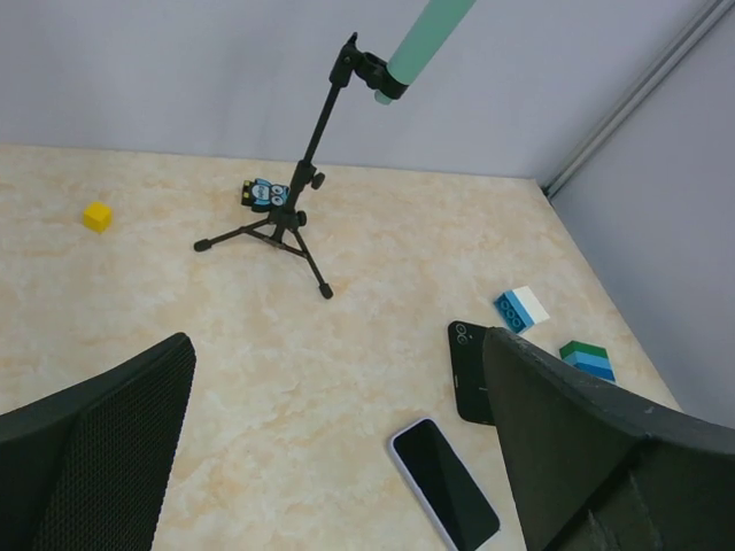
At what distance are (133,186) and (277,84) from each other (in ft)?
0.814

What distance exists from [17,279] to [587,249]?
39.15 inches

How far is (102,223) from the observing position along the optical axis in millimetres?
603

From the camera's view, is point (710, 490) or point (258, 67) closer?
point (710, 490)

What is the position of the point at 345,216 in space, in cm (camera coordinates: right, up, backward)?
(-3.7, 9.5, -79.9)

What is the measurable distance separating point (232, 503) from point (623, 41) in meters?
0.893

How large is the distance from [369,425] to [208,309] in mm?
244

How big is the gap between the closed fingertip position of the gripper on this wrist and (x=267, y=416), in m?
0.447

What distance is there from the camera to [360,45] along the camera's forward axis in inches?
27.04

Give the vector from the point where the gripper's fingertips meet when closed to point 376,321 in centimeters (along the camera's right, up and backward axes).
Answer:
(1.9, -4.6, -54.9)

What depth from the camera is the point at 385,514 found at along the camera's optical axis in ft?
1.792

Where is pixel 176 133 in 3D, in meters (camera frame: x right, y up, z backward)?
(-0.281, 0.208, -0.711)

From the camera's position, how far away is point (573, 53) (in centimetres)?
81.9

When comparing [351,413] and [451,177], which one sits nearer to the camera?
[351,413]

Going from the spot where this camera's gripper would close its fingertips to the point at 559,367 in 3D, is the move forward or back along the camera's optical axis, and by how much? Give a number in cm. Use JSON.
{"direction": "back", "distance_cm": 3.5}

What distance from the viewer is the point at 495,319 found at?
791 mm

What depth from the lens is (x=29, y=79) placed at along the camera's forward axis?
578 millimetres

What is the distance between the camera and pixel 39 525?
2.68 inches

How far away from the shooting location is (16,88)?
58.2 cm

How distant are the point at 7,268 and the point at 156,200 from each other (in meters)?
0.204

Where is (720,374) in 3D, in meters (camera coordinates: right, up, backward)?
(0.576, -0.162, -0.837)

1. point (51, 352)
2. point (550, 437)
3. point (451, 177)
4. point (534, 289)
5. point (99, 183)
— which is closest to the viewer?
point (550, 437)

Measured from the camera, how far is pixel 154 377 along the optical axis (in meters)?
0.112

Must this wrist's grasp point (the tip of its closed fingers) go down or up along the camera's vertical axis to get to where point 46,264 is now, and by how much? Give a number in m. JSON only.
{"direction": "up", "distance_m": 0.032}

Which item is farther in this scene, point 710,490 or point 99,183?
point 99,183

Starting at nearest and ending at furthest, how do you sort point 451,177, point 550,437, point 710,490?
point 710,490 → point 550,437 → point 451,177

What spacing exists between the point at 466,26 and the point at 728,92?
45.0 cm
